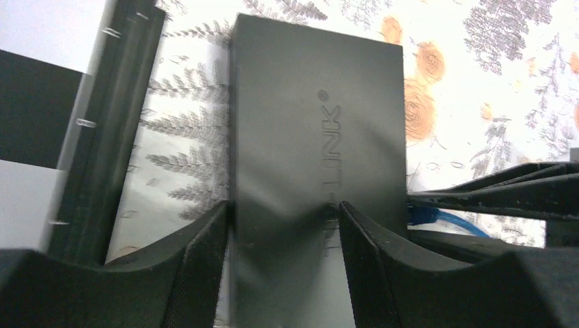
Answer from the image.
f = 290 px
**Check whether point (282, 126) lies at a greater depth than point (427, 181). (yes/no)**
no

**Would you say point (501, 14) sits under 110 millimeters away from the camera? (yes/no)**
no

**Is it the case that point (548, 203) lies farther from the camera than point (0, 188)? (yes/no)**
yes

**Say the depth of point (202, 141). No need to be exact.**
154 millimeters

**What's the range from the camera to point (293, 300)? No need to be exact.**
140 millimeters

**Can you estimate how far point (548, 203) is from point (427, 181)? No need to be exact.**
90 millimeters

